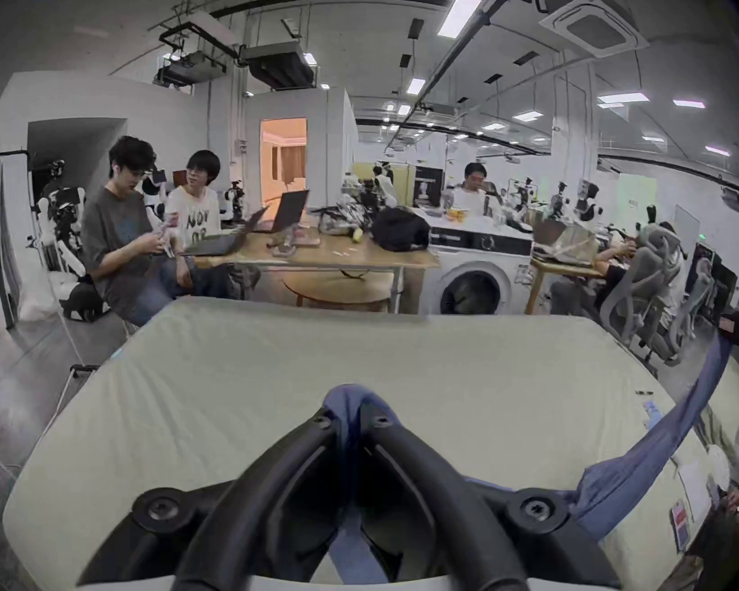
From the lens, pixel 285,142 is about 498 centimetres away.
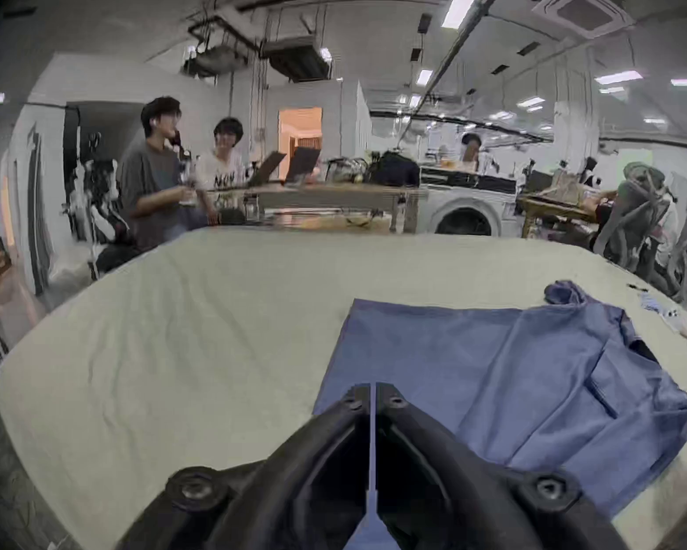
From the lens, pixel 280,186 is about 111 centimetres away.
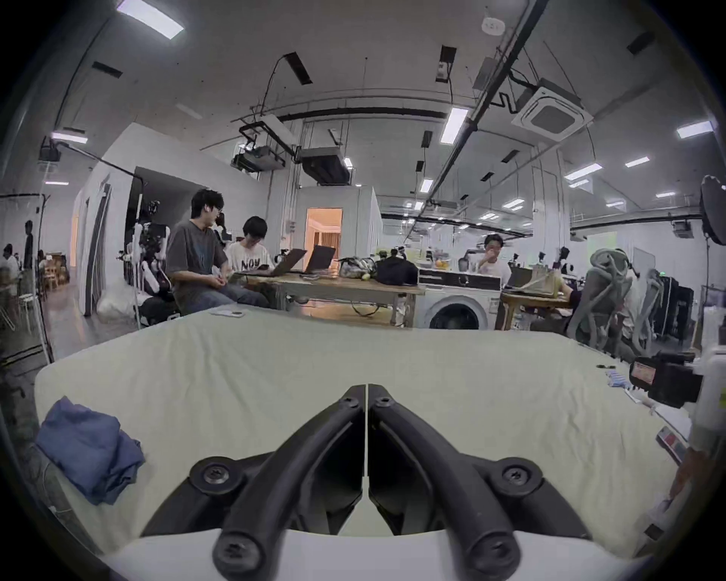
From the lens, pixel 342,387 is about 46 centimetres away.
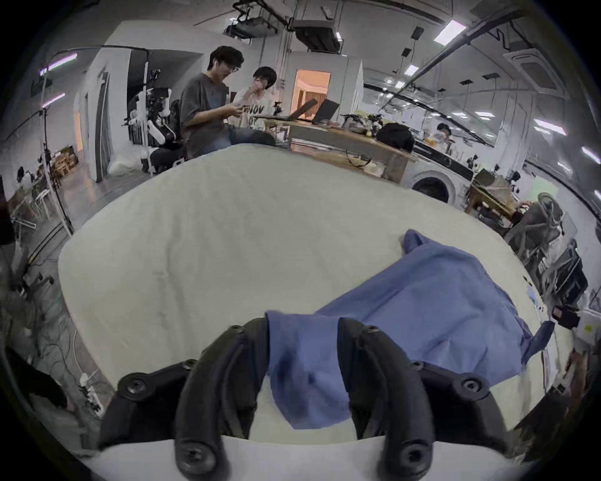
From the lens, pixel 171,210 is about 35 centimetres away.
